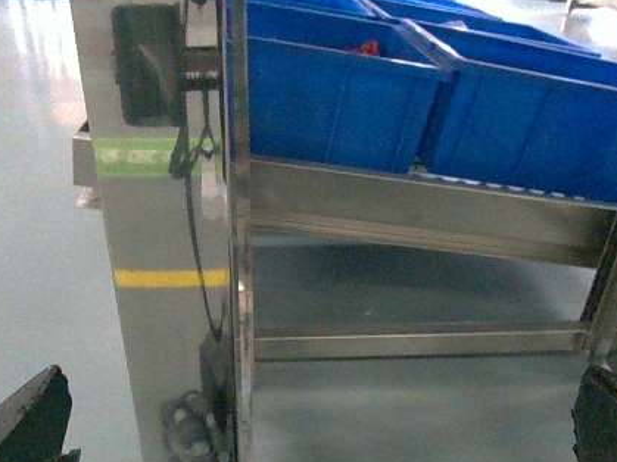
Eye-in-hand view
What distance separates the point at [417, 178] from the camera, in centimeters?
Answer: approx. 86.5 cm
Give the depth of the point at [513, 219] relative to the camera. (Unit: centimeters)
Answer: approx. 89.5 cm
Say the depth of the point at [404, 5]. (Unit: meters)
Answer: approx. 1.496 m
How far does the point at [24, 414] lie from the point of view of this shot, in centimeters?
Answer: approx. 8.0 cm
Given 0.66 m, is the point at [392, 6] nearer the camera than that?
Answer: no
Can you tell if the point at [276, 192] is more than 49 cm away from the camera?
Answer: yes
